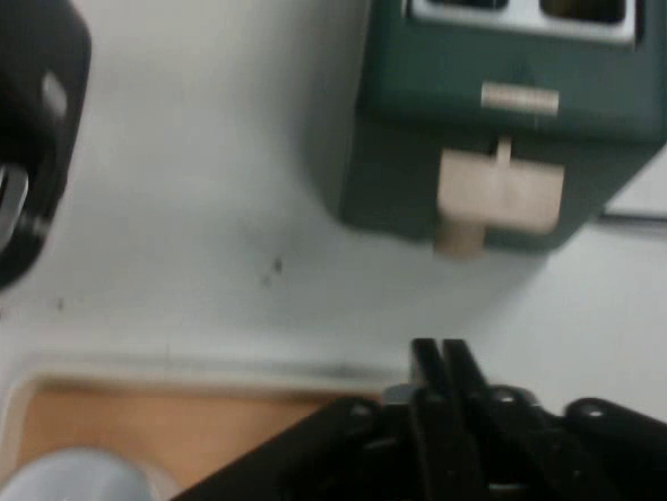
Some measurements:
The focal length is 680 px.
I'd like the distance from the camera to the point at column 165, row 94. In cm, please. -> 45.3 cm
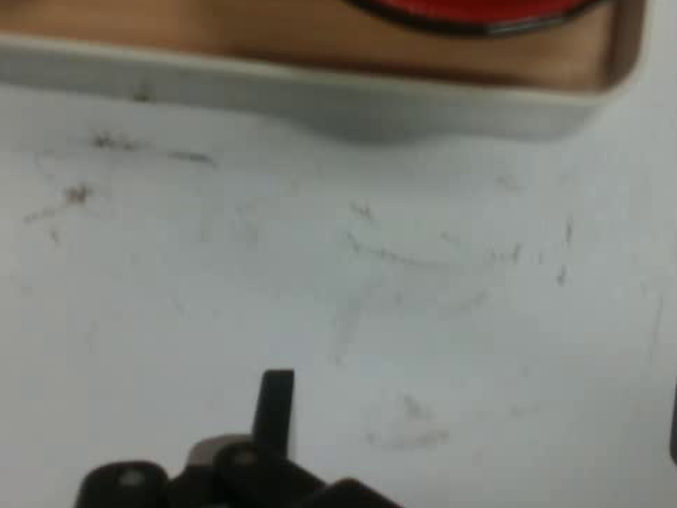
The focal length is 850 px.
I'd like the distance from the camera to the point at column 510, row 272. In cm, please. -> 33.7 cm
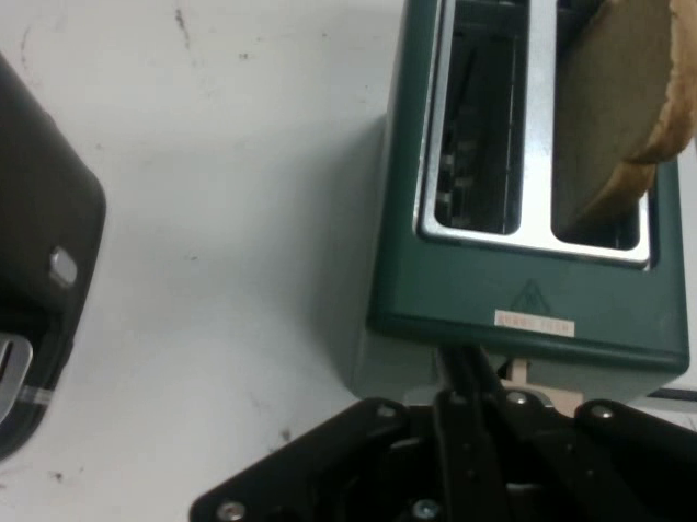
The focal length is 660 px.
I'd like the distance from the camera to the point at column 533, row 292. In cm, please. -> 26.0 cm
